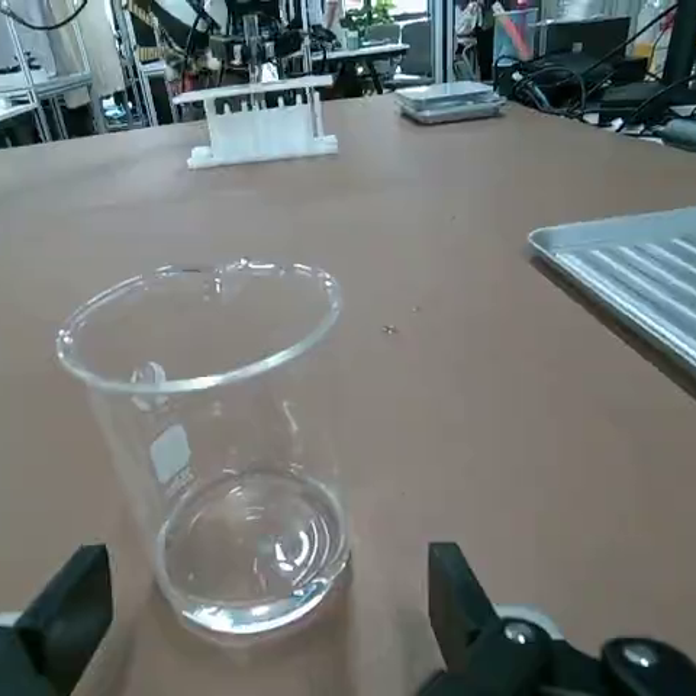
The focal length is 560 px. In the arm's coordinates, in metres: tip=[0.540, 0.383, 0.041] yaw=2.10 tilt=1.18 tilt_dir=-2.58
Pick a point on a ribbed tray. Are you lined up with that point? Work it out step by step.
Ribbed tray: pixel (682, 274)
Going straight down, the gripper lands at: (290, 632)
Offset right in the image: about 0.244 m
Offset up in the image: about 0.217 m
Image right, in the arm's axes = (cos(yaw), sin(yaw)) = (cos(2.10), sin(2.10)) = (-0.505, 0.863)
Image up, in the arm's axes = (-sin(yaw), cos(yaw)) = (-0.863, -0.505)
Move = offset right * image right + offset up * image up = 0.244 * (-0.505, 0.863) + 0.217 * (-0.863, -0.505) = (-0.310, 0.101) m
Goal = tip + move = (0.540, 0.383) + (-0.310, 0.101) = (0.230, 0.484) m
Length of the move = sqrt((-0.310)^2 + 0.101^2) = 0.326 m
Lined up (within 0.02 m)? 0.326 >= 0.02, so no
